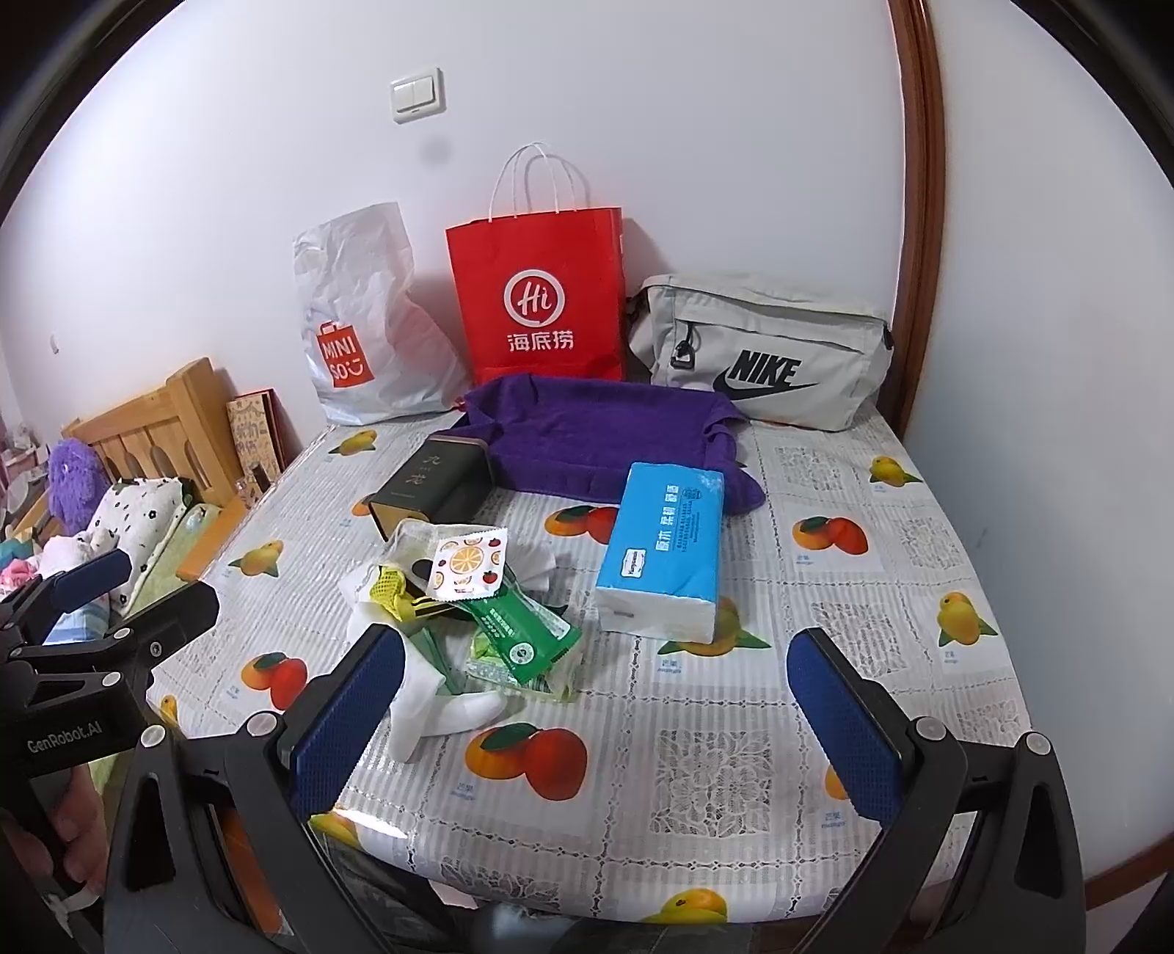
Q1. Before I do anything, I need to know how wide the blue tissue pack is.
A1. 8.3 centimeters

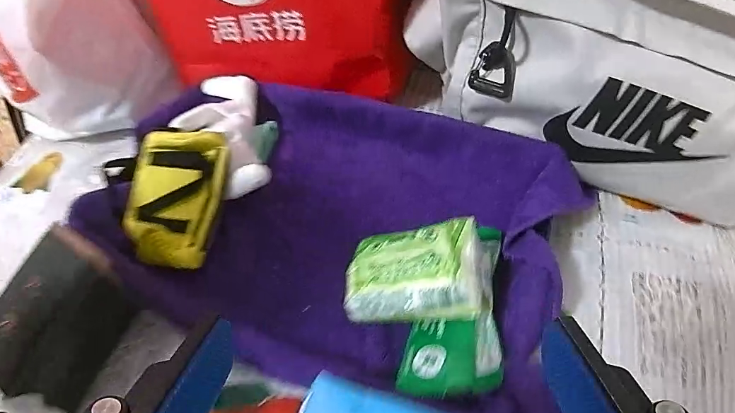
Q2. Before I do anything, I need to know how wide the light green tissue pack near (424, 271) is.
A2. 4.9 centimeters

